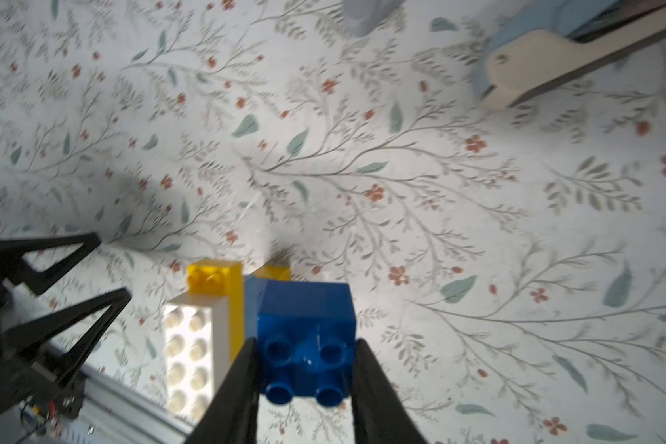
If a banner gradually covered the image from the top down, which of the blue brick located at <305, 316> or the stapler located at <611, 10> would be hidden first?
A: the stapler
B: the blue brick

A

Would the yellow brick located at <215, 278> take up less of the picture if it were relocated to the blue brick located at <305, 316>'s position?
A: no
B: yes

A

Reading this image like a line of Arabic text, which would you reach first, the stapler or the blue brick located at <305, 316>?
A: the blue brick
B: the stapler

B

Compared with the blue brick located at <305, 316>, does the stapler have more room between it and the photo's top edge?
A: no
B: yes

A

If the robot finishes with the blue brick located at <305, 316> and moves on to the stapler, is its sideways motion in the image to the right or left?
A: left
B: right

B

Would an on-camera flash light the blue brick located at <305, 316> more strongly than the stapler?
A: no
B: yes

B

